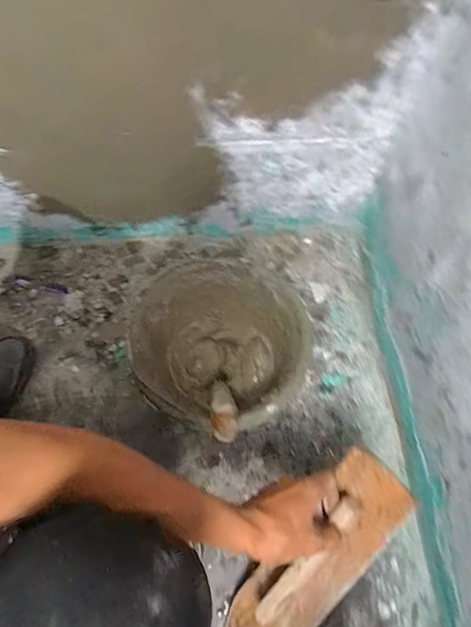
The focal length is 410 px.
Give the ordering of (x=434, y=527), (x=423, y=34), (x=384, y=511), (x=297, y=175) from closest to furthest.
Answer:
(x=384, y=511)
(x=423, y=34)
(x=434, y=527)
(x=297, y=175)

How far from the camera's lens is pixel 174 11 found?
572 millimetres

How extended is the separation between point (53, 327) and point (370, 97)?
0.685m

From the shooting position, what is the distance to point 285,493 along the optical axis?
443mm

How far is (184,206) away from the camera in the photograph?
2.678 feet

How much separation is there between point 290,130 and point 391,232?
247mm

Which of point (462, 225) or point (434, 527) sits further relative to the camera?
point (434, 527)

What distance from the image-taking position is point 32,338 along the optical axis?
77.6cm

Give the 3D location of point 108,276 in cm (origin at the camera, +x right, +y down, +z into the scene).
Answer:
(-26.7, -7.9, 85.4)

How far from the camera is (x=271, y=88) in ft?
1.971

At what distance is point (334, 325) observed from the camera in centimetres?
81.9

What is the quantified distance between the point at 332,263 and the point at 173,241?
34.6 cm

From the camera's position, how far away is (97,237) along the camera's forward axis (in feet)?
2.789

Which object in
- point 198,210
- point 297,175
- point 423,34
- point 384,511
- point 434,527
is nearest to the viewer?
point 384,511

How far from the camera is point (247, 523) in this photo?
39.3cm

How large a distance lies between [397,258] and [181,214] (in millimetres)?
425

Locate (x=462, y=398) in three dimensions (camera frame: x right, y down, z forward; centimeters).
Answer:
(30.4, 11.4, 54.6)

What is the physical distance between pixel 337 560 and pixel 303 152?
2.008 ft

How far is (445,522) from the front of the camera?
1.907 ft

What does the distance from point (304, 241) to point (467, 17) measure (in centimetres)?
46.3

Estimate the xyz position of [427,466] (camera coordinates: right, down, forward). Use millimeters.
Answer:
(294, 235, 622)

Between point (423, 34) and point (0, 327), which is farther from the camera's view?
point (0, 327)

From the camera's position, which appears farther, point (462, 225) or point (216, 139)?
point (216, 139)
